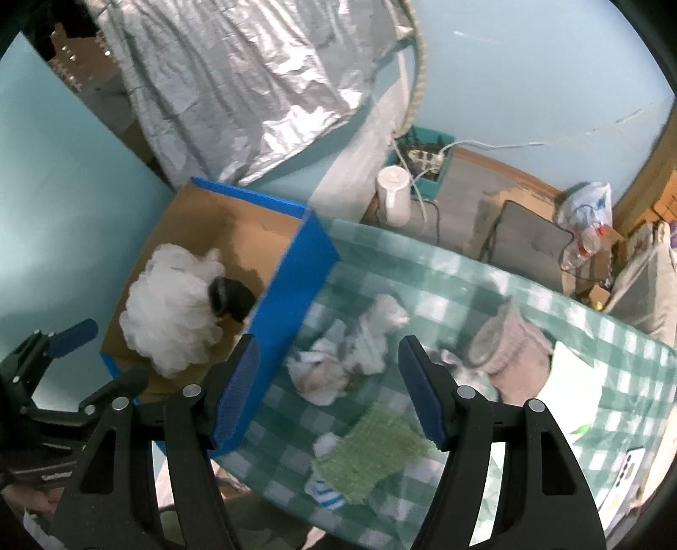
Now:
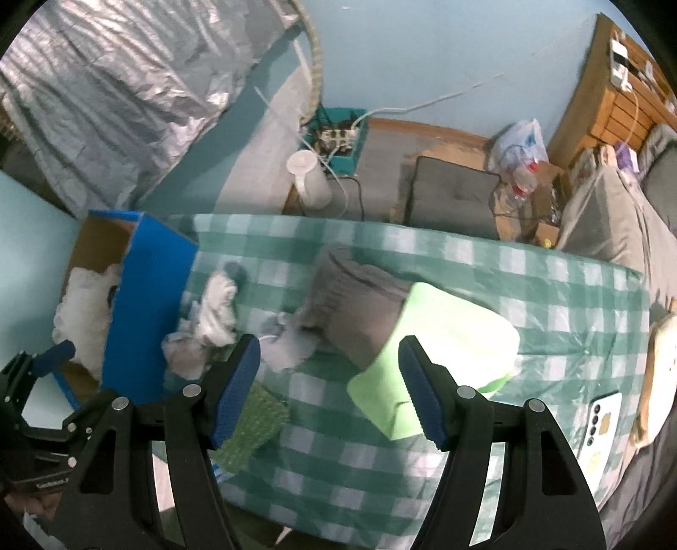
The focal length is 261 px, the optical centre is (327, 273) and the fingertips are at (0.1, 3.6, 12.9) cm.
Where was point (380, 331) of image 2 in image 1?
[537, 380]
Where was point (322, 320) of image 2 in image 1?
[500, 368]
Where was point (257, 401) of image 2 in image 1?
[395, 433]
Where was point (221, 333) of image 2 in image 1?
[376, 362]
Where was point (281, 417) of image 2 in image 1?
[419, 451]
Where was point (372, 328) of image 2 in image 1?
[533, 378]
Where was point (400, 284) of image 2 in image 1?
[544, 338]
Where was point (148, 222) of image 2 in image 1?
[311, 220]
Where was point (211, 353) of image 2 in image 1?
[350, 380]
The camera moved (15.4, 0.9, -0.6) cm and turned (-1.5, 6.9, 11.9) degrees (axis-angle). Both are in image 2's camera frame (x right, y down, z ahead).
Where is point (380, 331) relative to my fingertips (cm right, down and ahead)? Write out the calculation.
Same point in image 1: (537, 380)
Lens distortion: too large to triangulate
Depth: about 20.3 cm
Right of the camera = (x - centre x) * depth / focal length = (380 - 327) * 20.3 / 261 = 4.1 cm
Down from the camera = (y - centre y) * depth / focal length = (331 - 273) * 20.3 / 261 = 4.5 cm
Offset = (right, down, depth) - fingertips = (4.1, 4.5, 20.3) - (0.1, 3.6, 12.9) = (4.0, 0.9, 7.4) cm
Is that point where the fingertips would close? no
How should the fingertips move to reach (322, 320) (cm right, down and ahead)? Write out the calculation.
Same point in image 1: (500, 368)
Lens distortion: too large to triangulate
Depth: about 21.9 cm
Right of the camera = (x - centre x) * depth / focal length = (322 - 327) * 21.9 / 261 = -0.4 cm
Down from the camera = (y - centre y) * depth / focal length = (320 - 273) * 21.9 / 261 = 3.9 cm
Offset = (right, down, depth) - fingertips = (-0.4, 3.9, 21.9) - (0.1, 3.6, 12.9) = (-0.5, 0.3, 9.0) cm
Is that point where the fingertips would close? no
